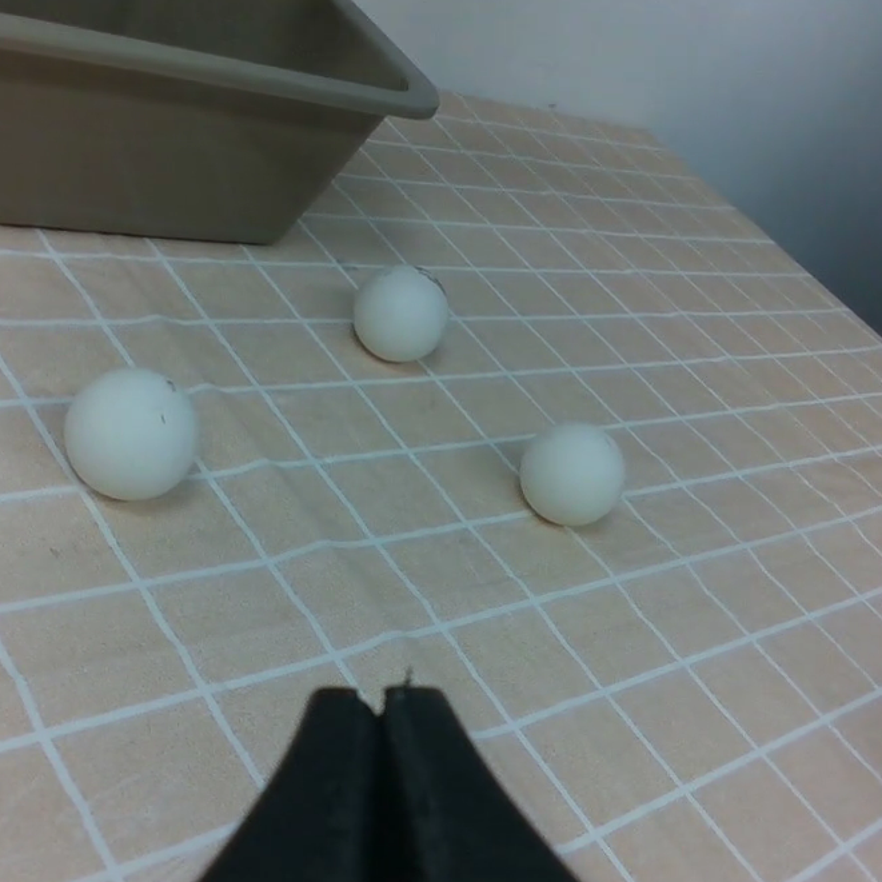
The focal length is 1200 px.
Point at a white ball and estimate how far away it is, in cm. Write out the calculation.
Pixel: (128, 432)
Endpoints: (63, 434), (198, 434)
Span in pixels = 198 - 63 = 135 px
Physical span: about 3.8 cm
Distance from the camera = focal length * physical span / span in pixels = 1200 * 3.8 / 135 = 33.8 cm
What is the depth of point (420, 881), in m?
0.081
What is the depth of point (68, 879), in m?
0.262
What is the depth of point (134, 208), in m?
0.460
